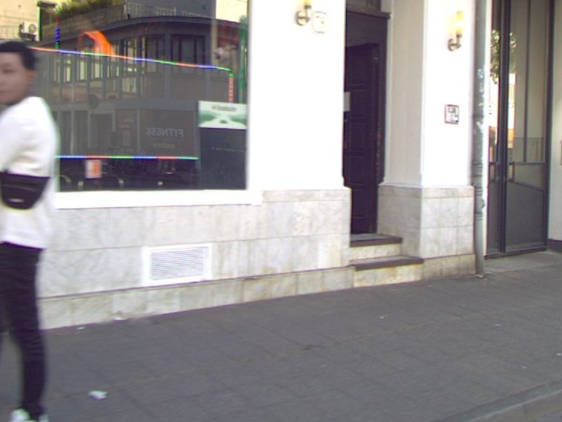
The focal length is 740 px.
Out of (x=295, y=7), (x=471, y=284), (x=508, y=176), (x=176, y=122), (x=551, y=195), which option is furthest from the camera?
(x=551, y=195)

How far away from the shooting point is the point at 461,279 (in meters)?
7.90

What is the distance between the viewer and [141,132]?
5.66m

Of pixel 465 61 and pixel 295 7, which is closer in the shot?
pixel 295 7

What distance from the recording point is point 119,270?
5591mm

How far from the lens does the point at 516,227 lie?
35.7ft

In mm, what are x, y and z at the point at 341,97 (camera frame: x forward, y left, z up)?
(8572, -696, 1269)

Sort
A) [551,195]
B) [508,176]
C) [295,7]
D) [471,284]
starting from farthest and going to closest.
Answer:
[551,195] → [508,176] → [471,284] → [295,7]

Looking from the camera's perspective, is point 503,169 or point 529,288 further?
point 503,169

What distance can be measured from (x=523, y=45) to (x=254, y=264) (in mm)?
6469

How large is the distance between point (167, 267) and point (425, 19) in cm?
390

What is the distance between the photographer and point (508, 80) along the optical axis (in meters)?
11.1

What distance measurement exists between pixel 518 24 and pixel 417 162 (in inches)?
166

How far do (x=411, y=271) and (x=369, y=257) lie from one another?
0.47 m

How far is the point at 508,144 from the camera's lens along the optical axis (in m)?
9.81

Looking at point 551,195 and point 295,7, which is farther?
point 551,195

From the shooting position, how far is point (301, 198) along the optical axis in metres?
6.72

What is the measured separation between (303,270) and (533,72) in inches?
227

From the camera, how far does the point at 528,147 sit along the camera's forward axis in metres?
10.7

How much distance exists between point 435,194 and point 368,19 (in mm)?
1941

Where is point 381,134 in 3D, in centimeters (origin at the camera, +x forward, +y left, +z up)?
(819, -111, 81)

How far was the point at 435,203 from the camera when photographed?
7.90 meters

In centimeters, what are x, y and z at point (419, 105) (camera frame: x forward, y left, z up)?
(789, -147, 108)
